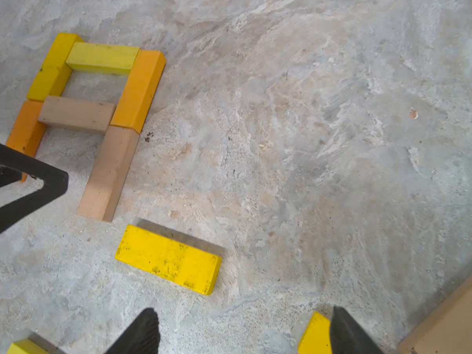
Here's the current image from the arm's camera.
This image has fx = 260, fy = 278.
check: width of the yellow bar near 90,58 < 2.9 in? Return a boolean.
True
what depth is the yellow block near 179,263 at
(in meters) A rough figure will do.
0.23 m or so.
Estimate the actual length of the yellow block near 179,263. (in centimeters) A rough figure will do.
Around 9 cm long.
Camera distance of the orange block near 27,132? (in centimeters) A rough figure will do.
30 cm.
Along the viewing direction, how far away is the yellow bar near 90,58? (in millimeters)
Roughly 320 mm from the viewpoint.
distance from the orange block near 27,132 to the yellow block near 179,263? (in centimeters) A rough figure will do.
Looks like 23 cm.
